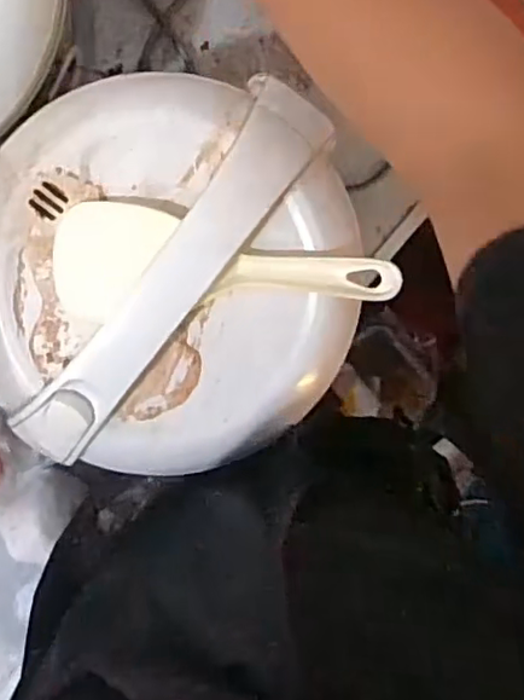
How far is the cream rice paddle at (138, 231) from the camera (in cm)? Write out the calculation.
Endpoints: (56, 298), (396, 268)
Physical size ≈ 20.0 cm
Apparent size = sqrt((396 - 56)^2 + (298 - 268)^2) = 341 px
Focal length ≈ 720 px
Depth = focal length * physical size / apparent size = 720 * 20.0 / 341 = 42.2 cm
